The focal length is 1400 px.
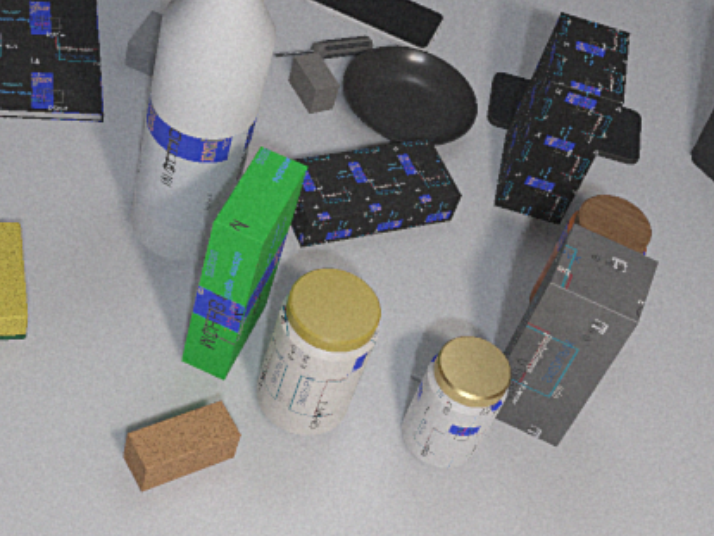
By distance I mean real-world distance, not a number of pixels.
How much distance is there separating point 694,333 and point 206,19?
55.9 cm

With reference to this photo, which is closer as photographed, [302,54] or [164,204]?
[164,204]

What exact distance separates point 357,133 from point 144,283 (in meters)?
0.29

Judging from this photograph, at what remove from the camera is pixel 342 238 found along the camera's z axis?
1.27 m

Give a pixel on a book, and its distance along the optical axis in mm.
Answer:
(35,50), 1317 mm

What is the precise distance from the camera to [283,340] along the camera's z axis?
1.06 metres

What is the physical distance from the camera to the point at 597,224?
117.5 centimetres

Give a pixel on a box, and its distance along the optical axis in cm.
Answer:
(563, 118), 124.4 cm

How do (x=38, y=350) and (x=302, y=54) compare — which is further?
(x=302, y=54)

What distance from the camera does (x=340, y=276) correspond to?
1071mm

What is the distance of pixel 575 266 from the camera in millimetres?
1067

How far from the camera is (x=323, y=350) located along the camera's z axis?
104.3 cm

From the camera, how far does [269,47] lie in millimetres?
1060

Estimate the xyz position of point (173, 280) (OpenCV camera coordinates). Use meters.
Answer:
(-0.158, 0.010, 1.200)

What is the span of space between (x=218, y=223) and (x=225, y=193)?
15.6 cm

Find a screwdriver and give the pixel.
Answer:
(335, 47)

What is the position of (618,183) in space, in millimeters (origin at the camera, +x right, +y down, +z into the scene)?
(260, -84, 1401)

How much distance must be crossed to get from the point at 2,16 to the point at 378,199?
0.41m

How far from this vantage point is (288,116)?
1.35 meters
